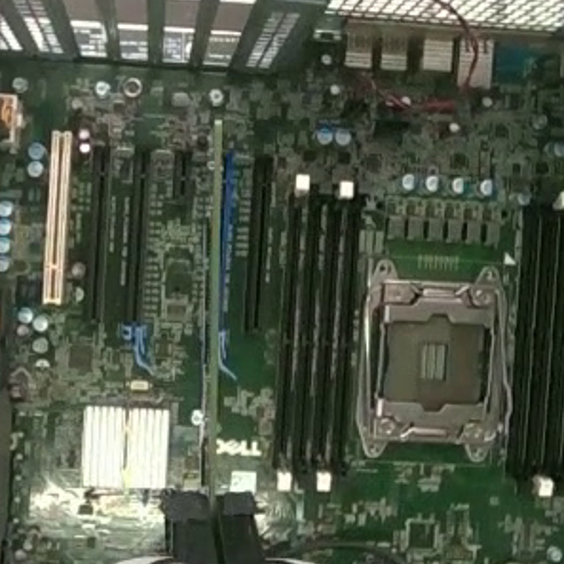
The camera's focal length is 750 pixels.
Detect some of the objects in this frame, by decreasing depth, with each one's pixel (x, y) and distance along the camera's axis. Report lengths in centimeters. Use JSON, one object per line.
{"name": "black memory slot", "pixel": [545, 352], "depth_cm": 39.2}
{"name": "black memory slot", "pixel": [521, 416], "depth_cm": 39.1}
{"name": "silver CPU socket", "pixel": [433, 369], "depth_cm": 38.9}
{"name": "black memory slot", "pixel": [342, 414], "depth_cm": 38.8}
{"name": "black memory slot", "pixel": [329, 261], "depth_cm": 38.5}
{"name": "black memory slot", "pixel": [306, 316], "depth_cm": 38.5}
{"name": "black memory slot", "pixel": [299, 207], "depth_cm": 38.1}
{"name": "black memory slot", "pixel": [97, 249], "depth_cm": 37.9}
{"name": "black memory slot", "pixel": [263, 169], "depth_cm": 37.7}
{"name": "black memory slot", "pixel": [137, 207], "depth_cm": 37.7}

